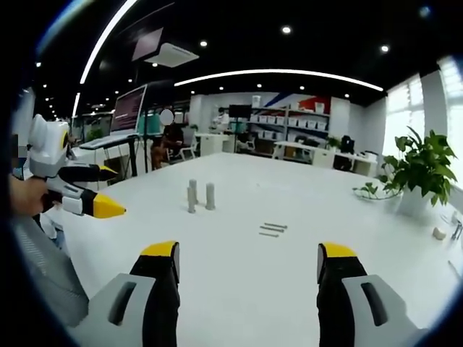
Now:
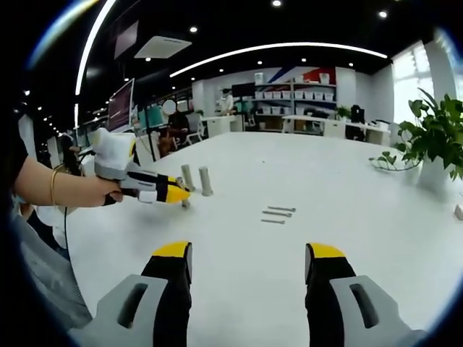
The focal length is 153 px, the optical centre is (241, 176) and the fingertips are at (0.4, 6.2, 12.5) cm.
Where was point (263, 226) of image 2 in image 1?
[259, 240]
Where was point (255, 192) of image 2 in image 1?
[252, 210]
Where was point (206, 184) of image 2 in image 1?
[210, 199]
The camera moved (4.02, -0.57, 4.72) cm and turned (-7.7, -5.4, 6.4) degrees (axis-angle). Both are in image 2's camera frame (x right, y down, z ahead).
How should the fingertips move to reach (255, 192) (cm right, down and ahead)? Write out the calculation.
Same point in image 1: (252, 210)
Lens distortion: small
With the camera's turn undone = (252, 210) rotated by (7.7, 5.4, -6.4) degrees = (269, 187)
Disparity in x = 269 - 255 = 14 px
Pixels from centre = 269 - 241 = 28 px
Depth = (focal length · move right - pixels from centre · move ahead) / disparity = (153 · 4.02 - 28 · 4.72) / 14 = (615.06 - 132.16) / 14 = 482.9 / 14 = 34.5 cm
Right of the camera = (x - centre x) · depth / focal length = (255 - 241) · 34.5 / 153 = 3.2 cm
Down from the camera = (y - centre y) · depth / focal length = (192 - 176) · 34.5 / 153 = 3.6 cm
Offset = (right, down, depth) - fingertips = (3.2, 3.6, 34.5) - (0.4, 6.2, 12.5) = (2.8, -2.6, 22.0) cm
Between the fingers? no
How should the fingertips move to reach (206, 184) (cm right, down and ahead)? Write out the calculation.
Same point in image 1: (210, 199)
Lens distortion: small
With the camera's turn undone = (210, 199) rotated by (7.7, 5.4, -6.4) degrees = (227, 181)
Disparity in x = 227 - 206 = 21 px
Pixels from centre = 227 - 241 = -14 px
Depth = (focal length · move right - pixels from centre · move ahead) / disparity = (153 · 4.02 - (-14) · 4.72) / 21 = (615.06 - (-66.08)) / 21 = 681.14 / 21 = 32.4 cm
Right of the camera = (x - centre x) · depth / focal length = (206 - 241) · 32.4 / 153 = -7.4 cm
Down from the camera = (y - centre y) · depth / focal length = (184 - 176) · 32.4 / 153 = 1.7 cm
Offset = (right, down, depth) - fingertips = (-7.4, 1.7, 32.4) - (0.4, 6.2, 12.5) = (-7.8, -4.5, 19.9) cm
Between the fingers? no
